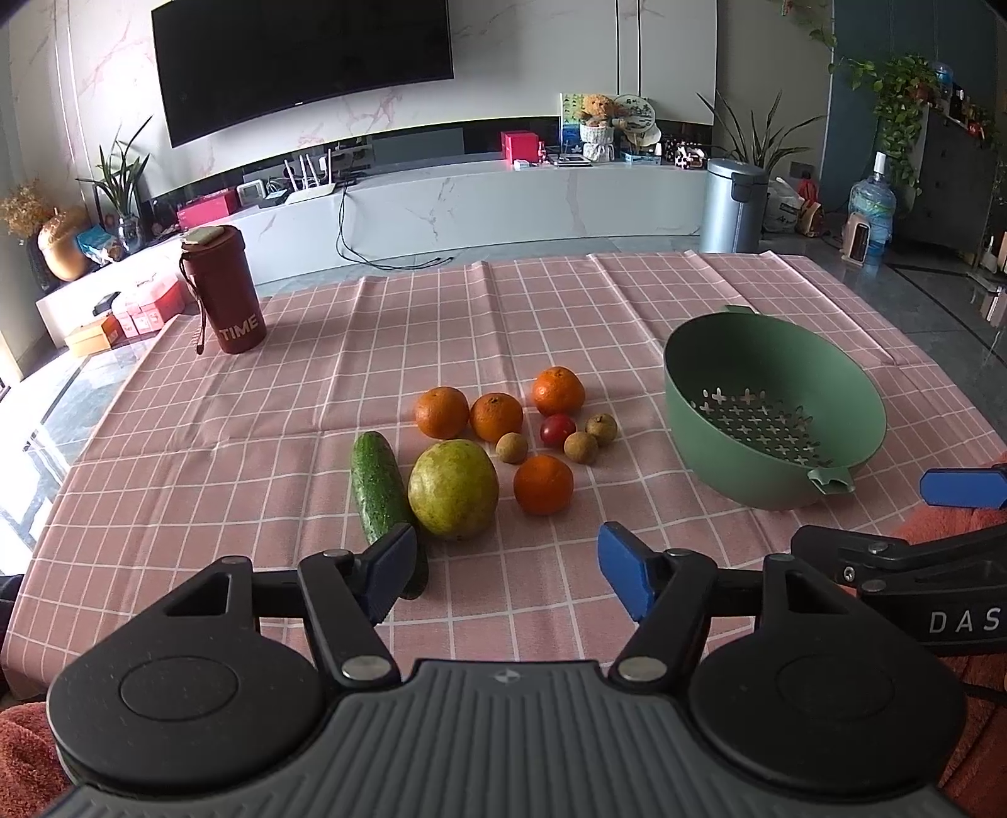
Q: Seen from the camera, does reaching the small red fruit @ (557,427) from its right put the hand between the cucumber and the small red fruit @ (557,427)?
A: No.
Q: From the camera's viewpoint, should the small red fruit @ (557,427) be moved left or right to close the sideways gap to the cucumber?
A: Left.
